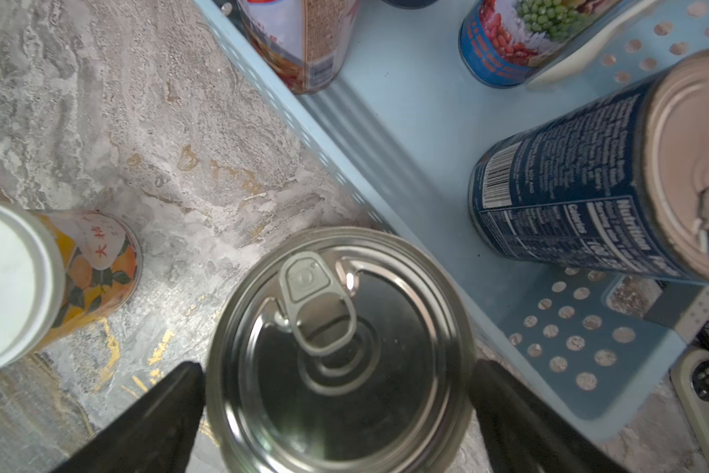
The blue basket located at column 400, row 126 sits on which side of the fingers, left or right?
Right, I think.
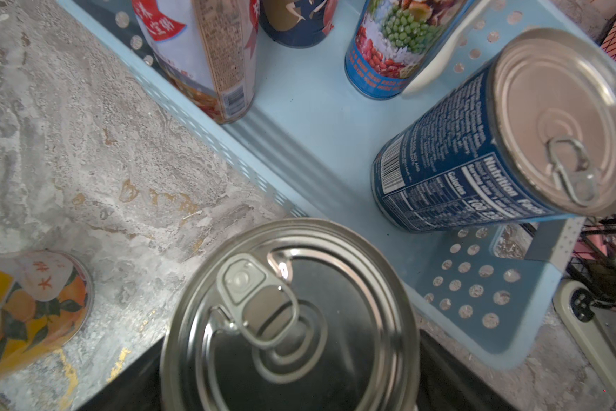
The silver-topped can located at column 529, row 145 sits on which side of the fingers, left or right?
Right, I think.
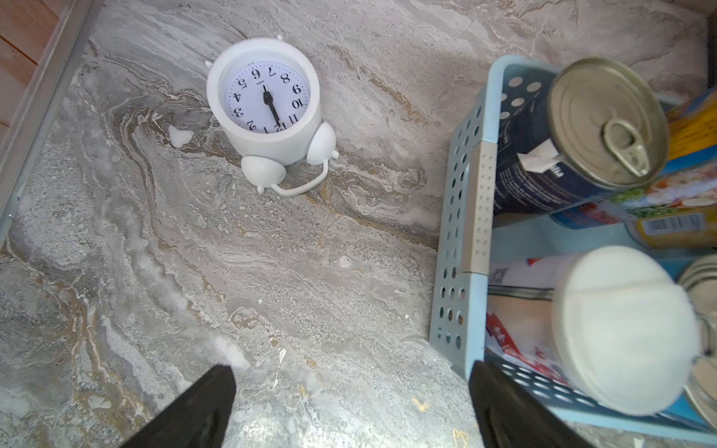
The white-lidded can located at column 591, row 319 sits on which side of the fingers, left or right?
Right, I think.
